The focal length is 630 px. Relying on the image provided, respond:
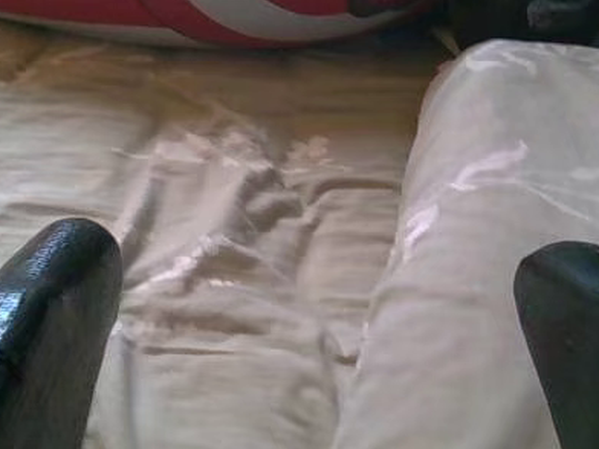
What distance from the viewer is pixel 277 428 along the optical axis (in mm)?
306

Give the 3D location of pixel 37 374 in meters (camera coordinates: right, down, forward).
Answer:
(-0.029, 0.017, 0.066)

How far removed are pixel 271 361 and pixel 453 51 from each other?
43.4 centimetres

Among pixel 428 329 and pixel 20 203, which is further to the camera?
pixel 20 203

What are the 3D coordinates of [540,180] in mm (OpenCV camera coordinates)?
(135, -24, 352)

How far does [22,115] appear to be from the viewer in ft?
1.65

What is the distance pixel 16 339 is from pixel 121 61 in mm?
569

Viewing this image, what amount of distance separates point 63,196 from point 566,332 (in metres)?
0.40

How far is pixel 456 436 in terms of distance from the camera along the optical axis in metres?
0.21

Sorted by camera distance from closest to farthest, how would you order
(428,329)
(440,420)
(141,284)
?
(440,420) < (428,329) < (141,284)

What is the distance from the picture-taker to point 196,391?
317 mm

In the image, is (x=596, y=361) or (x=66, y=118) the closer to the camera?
(x=596, y=361)

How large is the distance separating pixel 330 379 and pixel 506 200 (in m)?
0.14

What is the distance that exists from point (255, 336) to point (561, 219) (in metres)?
0.18

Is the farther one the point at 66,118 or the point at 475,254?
the point at 66,118

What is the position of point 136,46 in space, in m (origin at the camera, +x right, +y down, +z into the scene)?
(-0.163, -0.177, 0.612)

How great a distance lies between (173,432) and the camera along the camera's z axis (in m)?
0.29

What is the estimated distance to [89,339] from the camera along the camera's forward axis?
8.6 cm

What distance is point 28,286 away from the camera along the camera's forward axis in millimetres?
72

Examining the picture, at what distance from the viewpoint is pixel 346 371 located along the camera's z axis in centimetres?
34.3

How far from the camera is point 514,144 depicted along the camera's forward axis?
0.39 m

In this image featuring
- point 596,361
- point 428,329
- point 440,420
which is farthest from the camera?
point 428,329

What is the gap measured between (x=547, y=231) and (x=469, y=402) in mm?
123
